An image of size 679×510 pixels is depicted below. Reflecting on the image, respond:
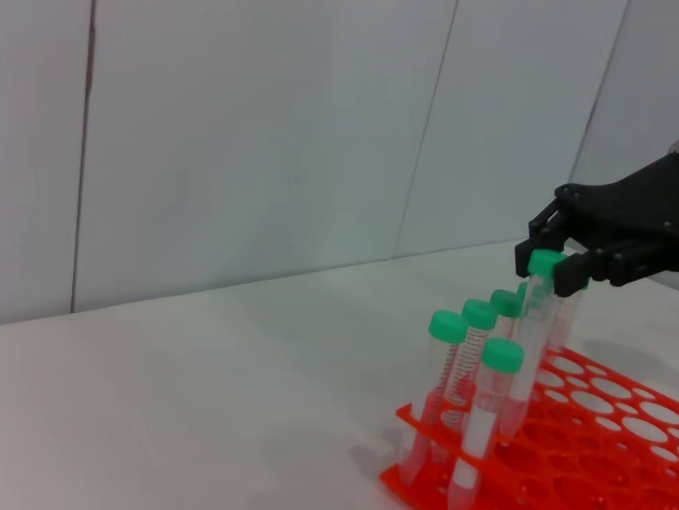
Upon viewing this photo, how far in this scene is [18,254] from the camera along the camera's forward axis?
0.487 metres

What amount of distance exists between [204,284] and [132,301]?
0.071 m

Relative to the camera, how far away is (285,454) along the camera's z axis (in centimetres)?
41.5

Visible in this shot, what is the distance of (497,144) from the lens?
0.852 meters

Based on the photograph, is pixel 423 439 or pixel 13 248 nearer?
pixel 423 439

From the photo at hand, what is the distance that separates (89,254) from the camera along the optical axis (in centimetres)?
52.5

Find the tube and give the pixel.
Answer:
[528,351]

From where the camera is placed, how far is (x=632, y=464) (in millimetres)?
384

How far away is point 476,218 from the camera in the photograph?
889 millimetres

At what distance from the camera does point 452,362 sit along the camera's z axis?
14.49 inches

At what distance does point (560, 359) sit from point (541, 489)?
179mm

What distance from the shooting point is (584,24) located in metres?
0.875

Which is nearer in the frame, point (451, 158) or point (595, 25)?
point (451, 158)

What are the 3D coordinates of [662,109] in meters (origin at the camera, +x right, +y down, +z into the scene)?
(0.446, -0.202, 0.921)

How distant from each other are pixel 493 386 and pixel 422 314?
0.317m

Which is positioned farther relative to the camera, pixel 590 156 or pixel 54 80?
pixel 590 156

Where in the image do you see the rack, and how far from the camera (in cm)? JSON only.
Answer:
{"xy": [620, 426], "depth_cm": 42.6}

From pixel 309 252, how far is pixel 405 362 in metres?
0.185

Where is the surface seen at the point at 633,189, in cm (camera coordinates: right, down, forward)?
(18.1, -4.0, 41.1)
